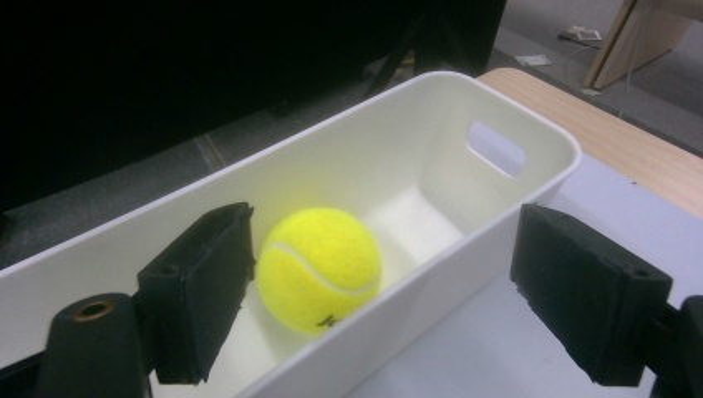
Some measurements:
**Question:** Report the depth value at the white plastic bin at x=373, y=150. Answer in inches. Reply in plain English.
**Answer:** I'd estimate 8.6 in.

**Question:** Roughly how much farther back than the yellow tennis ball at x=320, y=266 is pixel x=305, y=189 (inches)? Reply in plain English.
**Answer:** Estimated 1.2 in.

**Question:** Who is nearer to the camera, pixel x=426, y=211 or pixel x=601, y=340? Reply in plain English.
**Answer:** pixel x=601, y=340

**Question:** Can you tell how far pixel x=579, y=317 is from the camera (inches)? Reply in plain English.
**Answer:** Pixel x=579, y=317 sits about 3.0 in away.

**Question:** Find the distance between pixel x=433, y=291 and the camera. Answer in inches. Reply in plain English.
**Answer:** Around 6.1 in.

